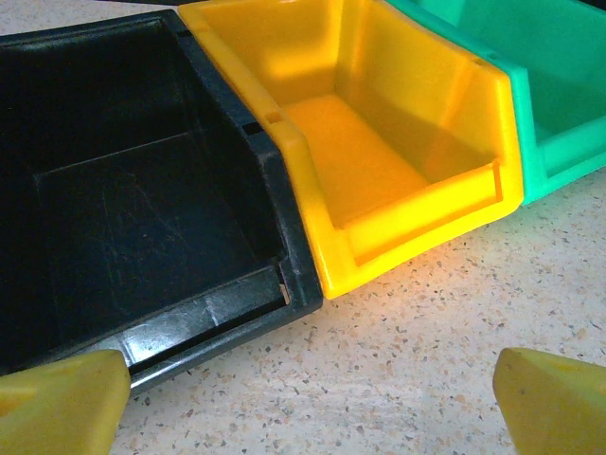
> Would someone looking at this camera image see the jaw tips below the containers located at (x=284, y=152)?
yes
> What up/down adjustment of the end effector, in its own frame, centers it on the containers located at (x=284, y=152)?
up 3.8 centimeters
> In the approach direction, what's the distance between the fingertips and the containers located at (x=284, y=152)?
roughly 6.8 centimeters
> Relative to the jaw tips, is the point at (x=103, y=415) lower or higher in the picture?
lower
